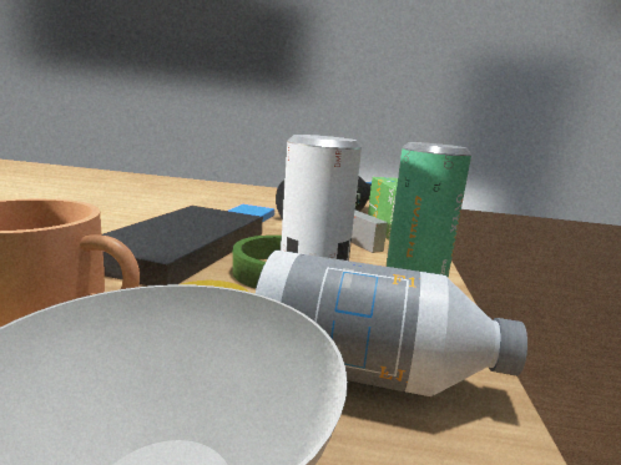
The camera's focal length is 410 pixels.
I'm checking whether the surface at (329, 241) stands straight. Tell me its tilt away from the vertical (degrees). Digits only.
0
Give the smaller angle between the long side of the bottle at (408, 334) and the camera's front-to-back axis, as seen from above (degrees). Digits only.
78
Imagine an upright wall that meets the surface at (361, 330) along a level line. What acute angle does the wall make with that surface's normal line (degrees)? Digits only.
71
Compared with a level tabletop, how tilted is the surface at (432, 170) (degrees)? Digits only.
90
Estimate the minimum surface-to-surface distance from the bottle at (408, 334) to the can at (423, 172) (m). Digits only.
0.06
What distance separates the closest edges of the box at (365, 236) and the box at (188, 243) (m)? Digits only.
0.10
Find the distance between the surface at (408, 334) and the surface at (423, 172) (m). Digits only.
0.14
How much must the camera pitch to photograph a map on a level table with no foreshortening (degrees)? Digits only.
74
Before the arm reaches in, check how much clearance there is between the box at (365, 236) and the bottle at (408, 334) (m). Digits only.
0.20
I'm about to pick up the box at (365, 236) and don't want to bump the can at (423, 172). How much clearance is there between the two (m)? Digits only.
0.10
